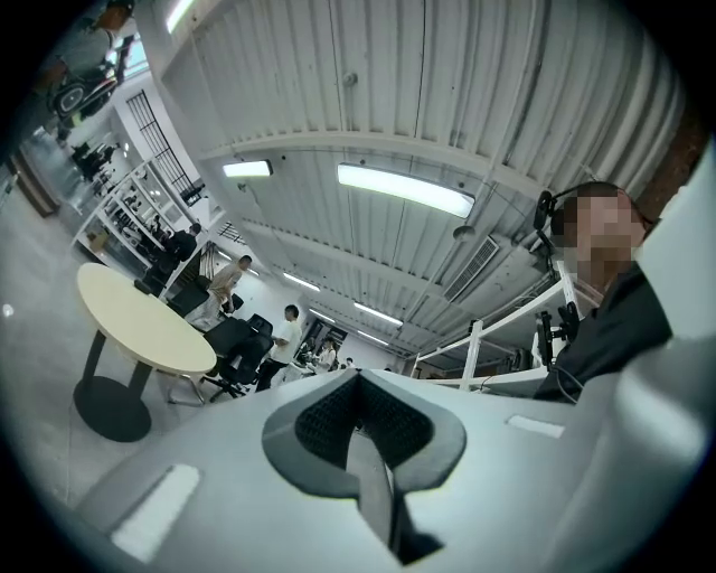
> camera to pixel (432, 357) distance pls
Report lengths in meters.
2.495 meters
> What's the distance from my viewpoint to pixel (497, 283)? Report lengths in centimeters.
164.6 centimeters
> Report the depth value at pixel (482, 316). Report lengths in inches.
87.9 inches
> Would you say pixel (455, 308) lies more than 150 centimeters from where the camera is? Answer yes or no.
Yes
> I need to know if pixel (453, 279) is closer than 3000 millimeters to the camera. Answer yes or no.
Yes
